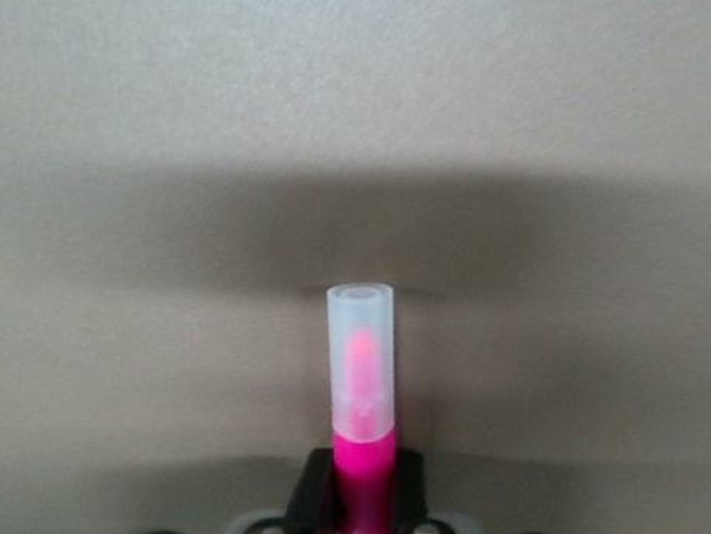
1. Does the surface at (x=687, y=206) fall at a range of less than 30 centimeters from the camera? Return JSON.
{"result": true}
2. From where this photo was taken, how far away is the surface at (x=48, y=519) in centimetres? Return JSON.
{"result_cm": 16.2}
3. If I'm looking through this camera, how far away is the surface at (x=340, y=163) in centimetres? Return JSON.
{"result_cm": 13.6}
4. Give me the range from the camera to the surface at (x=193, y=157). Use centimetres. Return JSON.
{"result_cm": 13.7}
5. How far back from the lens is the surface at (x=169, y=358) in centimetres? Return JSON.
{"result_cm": 14.9}
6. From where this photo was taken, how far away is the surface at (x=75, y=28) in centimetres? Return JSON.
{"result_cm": 13.1}
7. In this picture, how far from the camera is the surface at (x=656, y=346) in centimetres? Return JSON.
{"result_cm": 14.3}
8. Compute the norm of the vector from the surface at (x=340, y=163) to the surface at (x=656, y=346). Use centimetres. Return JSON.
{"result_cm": 9.0}
